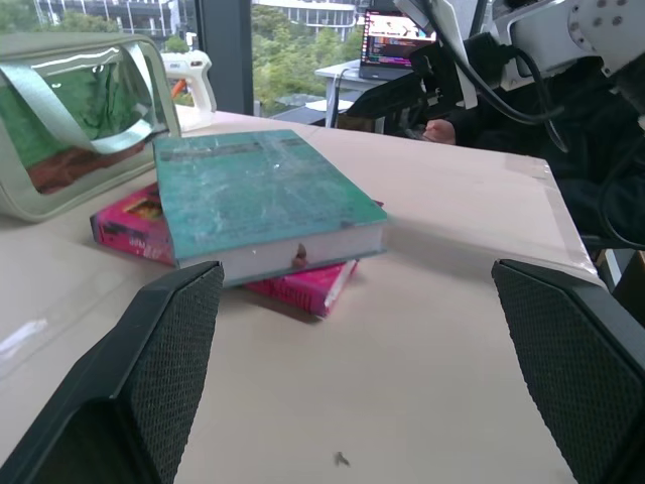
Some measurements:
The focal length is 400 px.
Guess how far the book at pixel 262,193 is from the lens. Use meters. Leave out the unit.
0.346
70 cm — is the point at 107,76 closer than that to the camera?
yes
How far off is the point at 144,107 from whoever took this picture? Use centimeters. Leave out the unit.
47.9
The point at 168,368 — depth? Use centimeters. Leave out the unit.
6.8
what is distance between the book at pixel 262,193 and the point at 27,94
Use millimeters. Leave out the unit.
230
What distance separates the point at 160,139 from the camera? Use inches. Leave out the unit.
17.8
